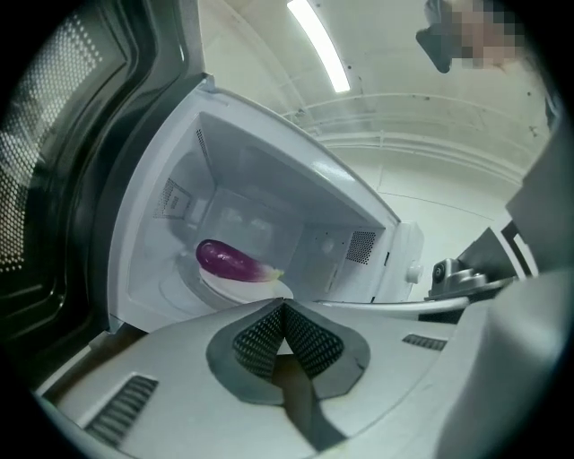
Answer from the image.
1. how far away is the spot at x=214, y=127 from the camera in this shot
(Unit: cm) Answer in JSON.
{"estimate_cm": 10.1}
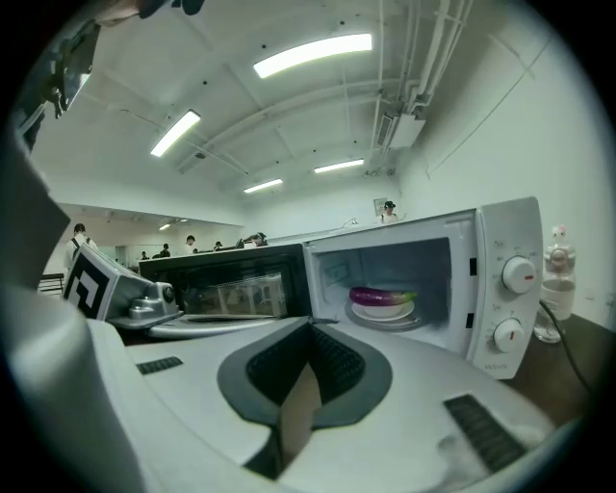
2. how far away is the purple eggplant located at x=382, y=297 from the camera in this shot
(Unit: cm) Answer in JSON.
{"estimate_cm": 31.6}
